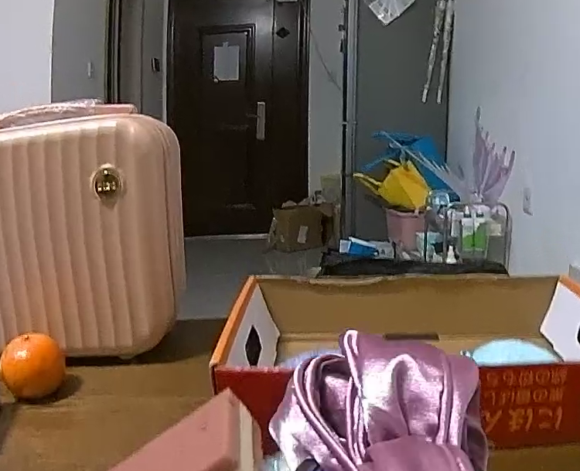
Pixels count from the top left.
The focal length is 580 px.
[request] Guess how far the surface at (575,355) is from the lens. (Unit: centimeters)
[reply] Approximately 49.2 cm.
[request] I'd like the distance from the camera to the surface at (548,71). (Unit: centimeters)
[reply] Approximately 170.5 cm.
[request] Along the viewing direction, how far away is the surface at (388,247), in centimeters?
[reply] Approximately 298.6 cm.
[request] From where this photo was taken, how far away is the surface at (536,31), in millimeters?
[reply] Approximately 1788 mm.
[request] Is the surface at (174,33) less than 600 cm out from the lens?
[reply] Yes.
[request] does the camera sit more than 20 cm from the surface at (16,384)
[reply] Yes.
